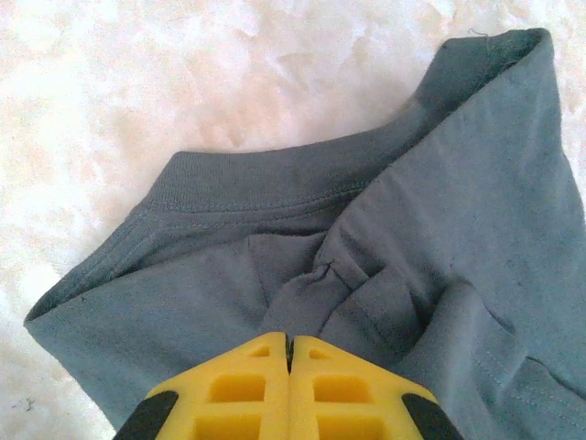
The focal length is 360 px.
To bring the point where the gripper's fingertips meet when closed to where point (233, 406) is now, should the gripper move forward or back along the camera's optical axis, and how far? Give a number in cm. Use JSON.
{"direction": "back", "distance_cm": 3.3}

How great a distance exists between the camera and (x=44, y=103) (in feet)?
0.46

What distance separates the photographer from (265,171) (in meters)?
0.16

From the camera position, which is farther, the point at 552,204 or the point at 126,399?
the point at 552,204

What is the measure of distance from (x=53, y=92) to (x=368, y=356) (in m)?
0.17

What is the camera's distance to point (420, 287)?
172mm

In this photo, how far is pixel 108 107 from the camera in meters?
0.14

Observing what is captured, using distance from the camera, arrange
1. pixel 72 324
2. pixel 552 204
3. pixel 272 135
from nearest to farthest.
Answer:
1. pixel 72 324
2. pixel 272 135
3. pixel 552 204

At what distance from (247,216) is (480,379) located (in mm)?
142

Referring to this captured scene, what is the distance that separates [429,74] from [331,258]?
10.4 centimetres

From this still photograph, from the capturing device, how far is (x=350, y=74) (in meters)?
0.17

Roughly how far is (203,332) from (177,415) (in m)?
0.10

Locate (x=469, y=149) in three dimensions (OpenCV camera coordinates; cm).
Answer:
(8.8, -3.5, 17.3)

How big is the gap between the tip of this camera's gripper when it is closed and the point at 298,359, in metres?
0.02

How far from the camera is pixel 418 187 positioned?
0.544 ft

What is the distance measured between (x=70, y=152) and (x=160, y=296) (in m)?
0.07

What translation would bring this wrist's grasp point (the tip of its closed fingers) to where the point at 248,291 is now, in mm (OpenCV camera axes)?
(-17, -5, 61)

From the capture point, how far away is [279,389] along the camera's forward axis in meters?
0.07

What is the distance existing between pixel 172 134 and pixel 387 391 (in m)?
0.13

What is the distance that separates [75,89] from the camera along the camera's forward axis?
5.60 inches

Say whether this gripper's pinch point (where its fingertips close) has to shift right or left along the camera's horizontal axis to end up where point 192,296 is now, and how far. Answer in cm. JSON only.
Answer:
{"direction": "left", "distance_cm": 4.0}

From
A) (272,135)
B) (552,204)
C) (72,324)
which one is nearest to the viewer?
(72,324)

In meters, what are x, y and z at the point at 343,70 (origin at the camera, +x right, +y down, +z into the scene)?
(0.027, -0.071, 0.168)

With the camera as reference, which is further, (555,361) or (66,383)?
(555,361)

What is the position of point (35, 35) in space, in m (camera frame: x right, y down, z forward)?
(-0.098, -0.073, 0.139)

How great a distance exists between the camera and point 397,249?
0.17 metres

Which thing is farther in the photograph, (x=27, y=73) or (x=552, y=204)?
(x=552, y=204)
